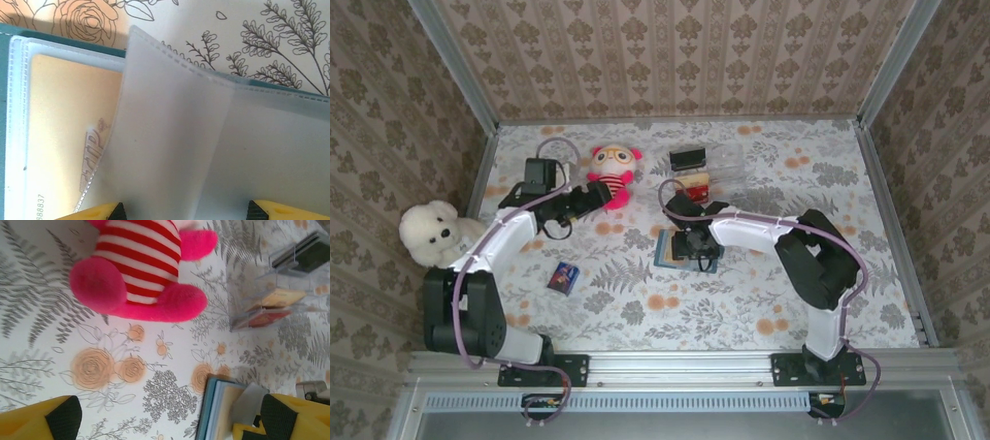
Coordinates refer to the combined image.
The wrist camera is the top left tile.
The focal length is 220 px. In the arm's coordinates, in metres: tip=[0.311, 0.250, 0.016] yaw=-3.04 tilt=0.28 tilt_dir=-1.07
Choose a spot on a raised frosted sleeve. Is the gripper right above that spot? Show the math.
Raised frosted sleeve: at (172, 132)
Spot straight below the gripper: (189, 203)
Offset right in the picture ≈ -0.007 m
Offset up in the picture ≈ 0.033 m
Picture right, in the arm's axes = (cos(yaw), sin(yaw)) = (cos(-3.04), sin(-3.04)) = (-0.995, -0.101)
Picture up, in the arm's axes = (-sin(yaw), cos(yaw)) = (0.101, -0.995)
Move = offset right · picture right + offset up · picture up = -0.007 · (-0.995, -0.101) + 0.033 · (0.101, -0.995) = (0.010, -0.032) m
Target = tip + move = (0.311, 0.250) + (0.010, -0.032) = (0.321, 0.218) m
Length of the move = √(0.010² + (-0.032)²) = 0.034 m
Lined up (within 0.02 m)? 0.034 ≥ 0.02, so no
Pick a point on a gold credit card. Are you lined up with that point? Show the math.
Gold credit card: at (58, 137)
Spot straight below the gripper: (189, 203)
Offset right in the picture ≈ -0.058 m
Offset up in the picture ≈ 0.030 m
Picture right, in the arm's axes = (cos(yaw), sin(yaw)) = (cos(-3.04), sin(-3.04)) = (-0.995, -0.101)
Picture up, in the arm's axes = (-sin(yaw), cos(yaw)) = (0.101, -0.995)
Move = offset right · picture right + offset up · picture up = -0.058 · (-0.995, -0.101) + 0.030 · (0.101, -0.995) = (0.061, -0.024) m
Target = tip + move = (0.311, 0.250) + (0.061, -0.024) = (0.372, 0.226) m
Length of the move = √(0.061² + (-0.024)²) = 0.066 m
Lined up (within 0.02 m)? 0.066 ≥ 0.02, so no
